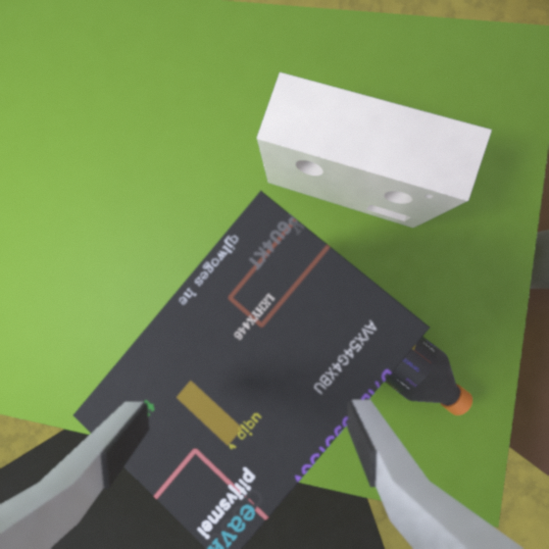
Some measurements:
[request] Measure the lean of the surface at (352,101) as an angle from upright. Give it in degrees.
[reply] 90
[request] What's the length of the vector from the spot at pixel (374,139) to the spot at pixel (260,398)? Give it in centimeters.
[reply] 23.9
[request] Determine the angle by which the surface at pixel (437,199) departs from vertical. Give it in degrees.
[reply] 0
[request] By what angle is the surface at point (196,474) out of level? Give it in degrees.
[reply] 0
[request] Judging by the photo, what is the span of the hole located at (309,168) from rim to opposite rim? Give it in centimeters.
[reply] 3.0
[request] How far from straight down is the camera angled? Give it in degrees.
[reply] 5
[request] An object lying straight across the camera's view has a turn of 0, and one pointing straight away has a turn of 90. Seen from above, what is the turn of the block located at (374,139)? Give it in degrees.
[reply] 19
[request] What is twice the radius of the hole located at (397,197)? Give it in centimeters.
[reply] 2.8
